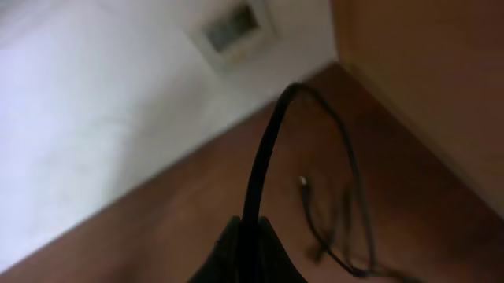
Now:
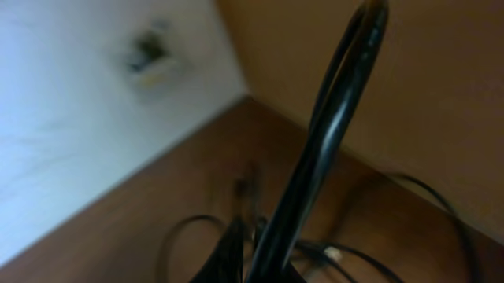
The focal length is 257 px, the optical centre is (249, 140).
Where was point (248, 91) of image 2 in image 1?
[336, 56]
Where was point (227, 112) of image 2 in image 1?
[310, 83]
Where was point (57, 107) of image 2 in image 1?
[143, 91]
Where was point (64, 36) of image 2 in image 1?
[149, 19]
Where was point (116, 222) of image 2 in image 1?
[197, 191]
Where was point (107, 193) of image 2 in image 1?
[186, 158]
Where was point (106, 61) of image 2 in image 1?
[190, 41]
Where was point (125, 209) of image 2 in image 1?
[205, 180]
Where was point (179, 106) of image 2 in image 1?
[260, 79]
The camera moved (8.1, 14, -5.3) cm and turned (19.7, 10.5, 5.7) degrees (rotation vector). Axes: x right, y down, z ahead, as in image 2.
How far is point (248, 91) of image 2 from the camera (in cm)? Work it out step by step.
In image 1: (336, 56)
Lens distortion: small
Without the rotation = (336, 56) rotated by (-19.7, -10.5, -5.7) degrees = (279, 144)
Shift in y = 144 − 91 = 53 px
Pixels from centre = 144 − 140 = 4 px
Depth = (focal length × move down − pixels from centre × move ahead) ÷ shift = (257 × 14 − 4 × (-5.3)) ÷ 53 = (3598 − (-21.2)) ÷ 53 = 3619.2 ÷ 53 = 68.3 cm
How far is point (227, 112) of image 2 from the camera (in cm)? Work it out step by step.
In image 1: (310, 83)
Lens distortion: small
Without the rotation = (310, 83) rotated by (-19.7, -10.5, -5.7) degrees = (259, 170)
Shift in y = 170 − 112 = 58 px
Pixels from centre = 170 − 140 = 30 px
Depth = (focal length × move down − pixels from centre × move ahead) ÷ shift = (257 × 14 − 30 × (-5.3)) ÷ 58 = (3598 − (-159)) ÷ 58 = 3757 ÷ 58 = 64.8 cm
